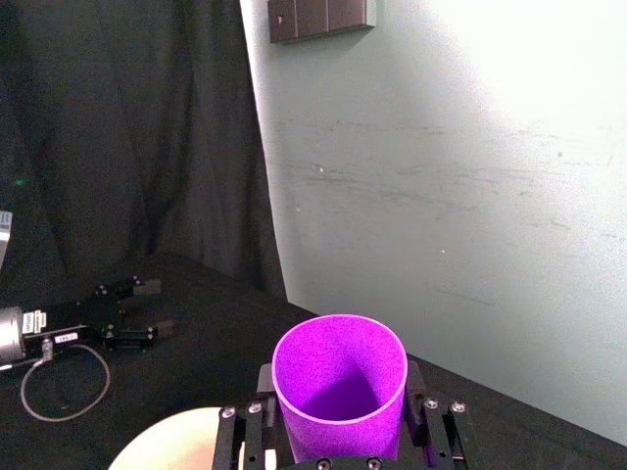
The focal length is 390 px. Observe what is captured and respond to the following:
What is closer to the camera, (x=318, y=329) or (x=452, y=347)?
(x=318, y=329)

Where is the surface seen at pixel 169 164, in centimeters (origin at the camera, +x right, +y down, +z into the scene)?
(-34.0, -17.1, 91.6)

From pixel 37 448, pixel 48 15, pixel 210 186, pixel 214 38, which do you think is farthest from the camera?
pixel 210 186

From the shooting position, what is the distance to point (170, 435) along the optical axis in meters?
0.344

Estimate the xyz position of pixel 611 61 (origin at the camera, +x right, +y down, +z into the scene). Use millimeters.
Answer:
(412, -241, 527)

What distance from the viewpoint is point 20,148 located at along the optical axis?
0.719 metres

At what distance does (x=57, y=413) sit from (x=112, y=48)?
0.682 m

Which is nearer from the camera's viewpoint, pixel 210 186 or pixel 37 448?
pixel 37 448

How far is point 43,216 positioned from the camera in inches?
30.38

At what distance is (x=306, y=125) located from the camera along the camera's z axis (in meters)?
0.922

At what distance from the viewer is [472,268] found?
743 millimetres

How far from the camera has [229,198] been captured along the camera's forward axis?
100.6 centimetres

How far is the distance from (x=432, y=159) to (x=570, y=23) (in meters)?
0.282

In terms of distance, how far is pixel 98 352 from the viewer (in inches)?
22.31

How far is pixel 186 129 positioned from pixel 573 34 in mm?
770

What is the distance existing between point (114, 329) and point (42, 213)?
0.486 meters

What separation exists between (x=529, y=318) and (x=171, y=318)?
2.085 feet

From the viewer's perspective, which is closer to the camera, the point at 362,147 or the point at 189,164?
the point at 362,147

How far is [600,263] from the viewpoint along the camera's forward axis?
602mm

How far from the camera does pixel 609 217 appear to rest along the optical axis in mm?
577

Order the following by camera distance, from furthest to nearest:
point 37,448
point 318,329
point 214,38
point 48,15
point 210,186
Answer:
point 210,186 → point 214,38 → point 48,15 → point 37,448 → point 318,329

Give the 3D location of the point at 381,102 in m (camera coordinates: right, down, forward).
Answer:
(0.138, -0.269, 0.774)

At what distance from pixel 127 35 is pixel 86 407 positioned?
71.1cm
